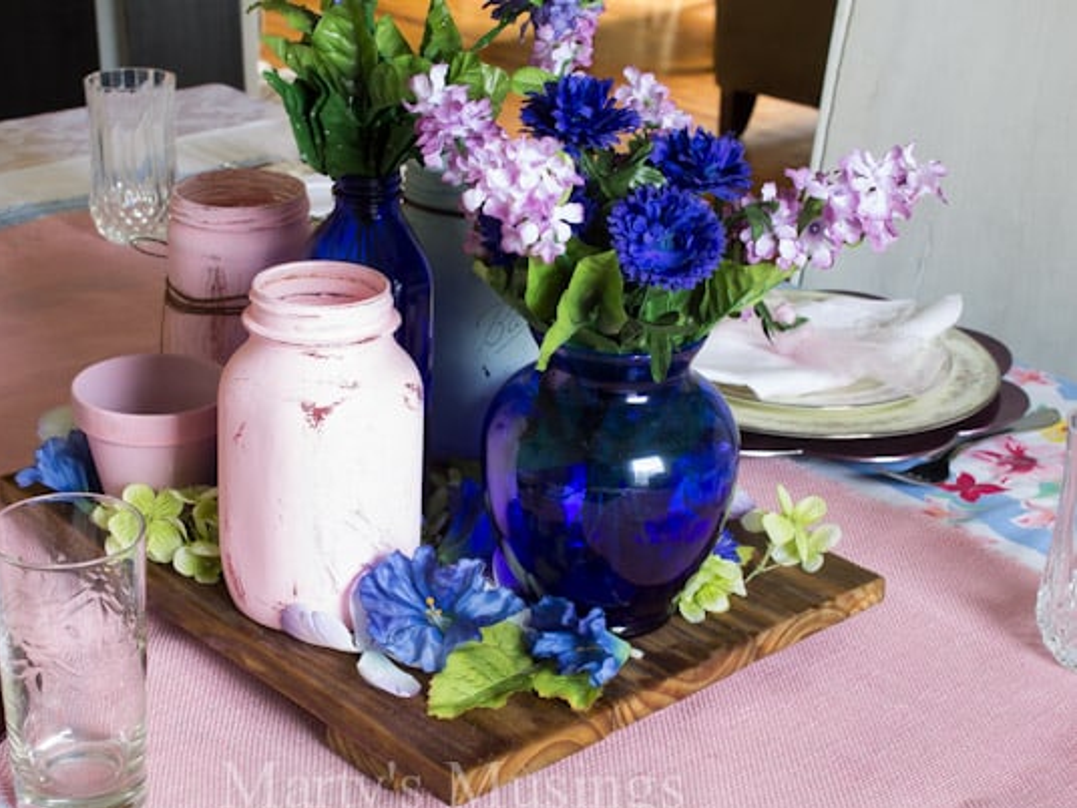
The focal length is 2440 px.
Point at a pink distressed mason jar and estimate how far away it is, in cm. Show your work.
Location: (318, 439)
Edges: (278, 624), (334, 262)
Size in the image = √((334 - 278)² + (624 - 262)²) = 366 px
Actual size ≈ 17.1 cm
Depth = focal length × actual size / size in the image = 2440 × 17.1 / 366 = 114.0 cm
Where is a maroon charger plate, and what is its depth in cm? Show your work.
Location: (913, 441)
Edges: (742, 451), (1025, 394)
Size in the image = √((1025 - 742)² + (451 - 394)²) = 289 px
Actual size ≈ 16.6 cm
Depth = focal length × actual size / size in the image = 2440 × 16.6 / 289 = 140.2 cm
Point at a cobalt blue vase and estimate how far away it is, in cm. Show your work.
Location: (609, 481)
Edges: (609, 624), (617, 354)
Size in the image = √((617 - 609)² + (624 - 354)²) = 270 px
Actual size ≈ 12.7 cm
Depth = focal length × actual size / size in the image = 2440 × 12.7 / 270 = 114.8 cm
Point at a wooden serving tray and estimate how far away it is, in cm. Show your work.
Location: (525, 718)
Edges: (7, 501), (881, 597)
Size in the image = √((881 - 7)² + (597 - 501)²) = 879 px
Actual size ≈ 41.0 cm
Depth = focal length × actual size / size in the image = 2440 × 41.0 / 879 = 113.8 cm
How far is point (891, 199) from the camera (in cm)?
109.0
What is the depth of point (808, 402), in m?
1.433
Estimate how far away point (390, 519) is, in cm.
115.4
